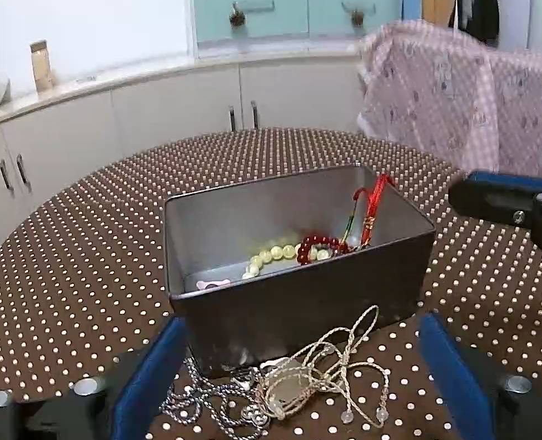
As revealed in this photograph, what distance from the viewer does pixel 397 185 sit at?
344 mm

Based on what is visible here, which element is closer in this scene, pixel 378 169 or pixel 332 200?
pixel 332 200

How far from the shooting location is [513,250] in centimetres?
24.2

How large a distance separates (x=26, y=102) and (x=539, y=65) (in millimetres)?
1552

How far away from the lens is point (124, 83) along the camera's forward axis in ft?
2.748

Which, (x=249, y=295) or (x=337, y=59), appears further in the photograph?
(x=337, y=59)

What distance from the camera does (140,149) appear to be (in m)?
0.941

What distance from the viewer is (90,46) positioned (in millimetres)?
1093

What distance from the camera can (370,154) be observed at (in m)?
0.414

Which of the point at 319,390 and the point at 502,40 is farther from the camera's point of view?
the point at 502,40

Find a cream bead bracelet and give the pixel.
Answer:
(271, 257)

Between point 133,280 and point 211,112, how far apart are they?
799mm

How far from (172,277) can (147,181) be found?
0.256 metres

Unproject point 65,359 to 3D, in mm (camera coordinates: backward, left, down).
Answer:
(-182, 136, 89)

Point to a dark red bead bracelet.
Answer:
[321,246]

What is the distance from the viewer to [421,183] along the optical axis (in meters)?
0.343

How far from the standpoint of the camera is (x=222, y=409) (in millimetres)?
152

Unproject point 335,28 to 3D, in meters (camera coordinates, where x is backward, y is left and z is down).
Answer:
(-1.008, -0.203, -0.643)

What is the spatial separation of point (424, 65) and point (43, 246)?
0.963m
